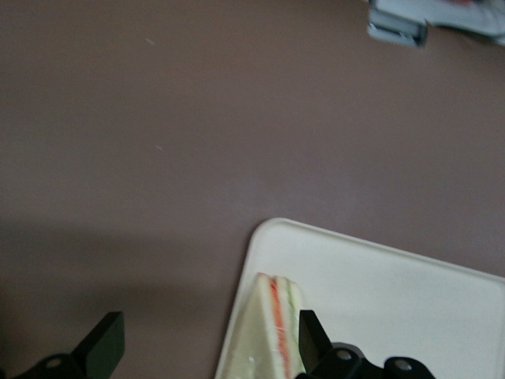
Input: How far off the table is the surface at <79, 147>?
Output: About 0.0 cm
